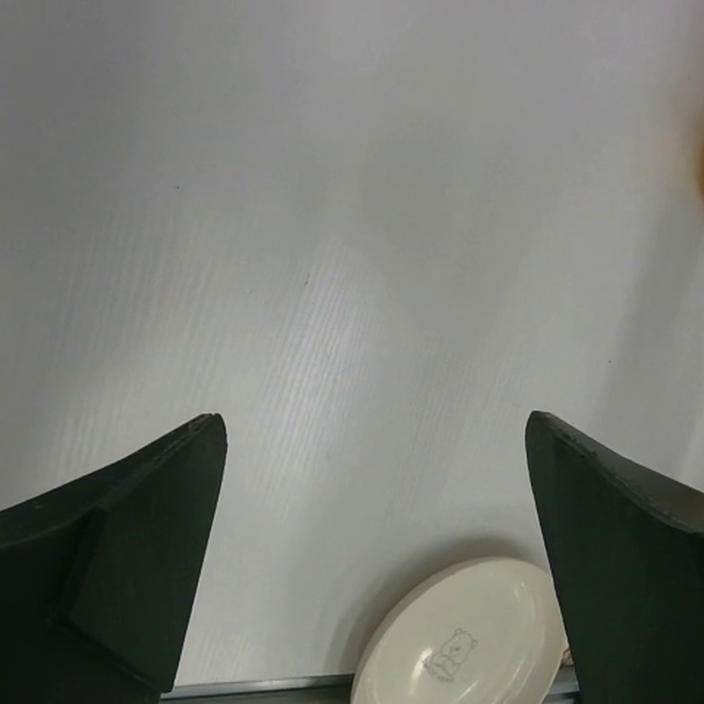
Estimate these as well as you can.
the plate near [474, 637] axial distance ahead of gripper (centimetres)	4.2
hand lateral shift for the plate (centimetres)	right by 8.5
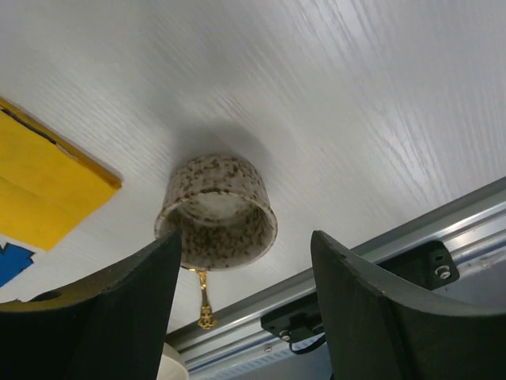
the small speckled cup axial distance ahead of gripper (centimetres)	5.1
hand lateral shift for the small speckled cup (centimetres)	left by 2.1
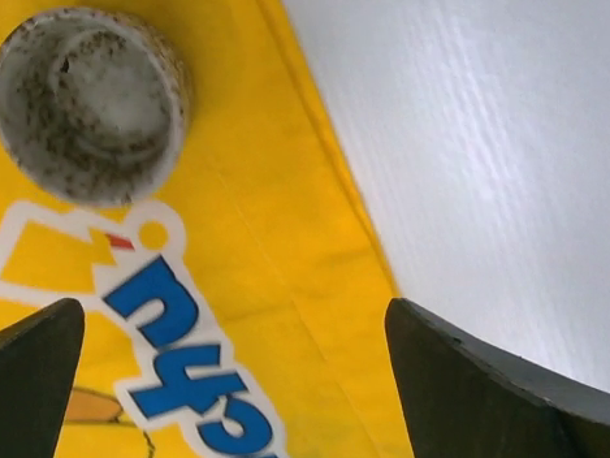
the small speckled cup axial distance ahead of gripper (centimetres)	10.0
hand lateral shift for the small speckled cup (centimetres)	left by 5.9
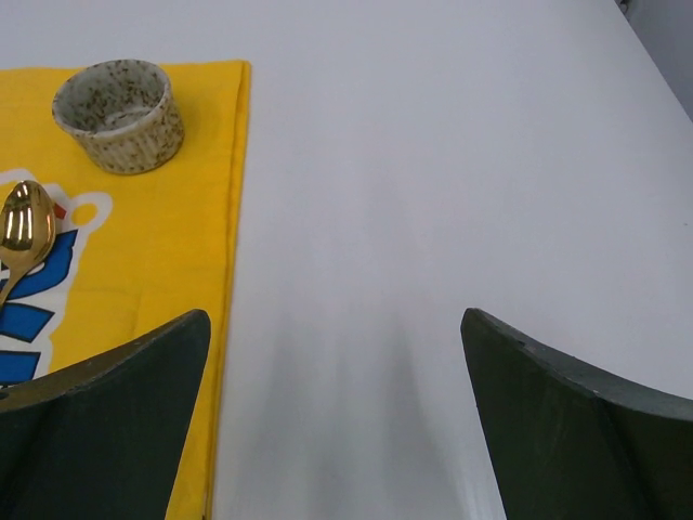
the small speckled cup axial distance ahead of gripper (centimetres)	19.5
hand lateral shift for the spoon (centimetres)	left by 17.8
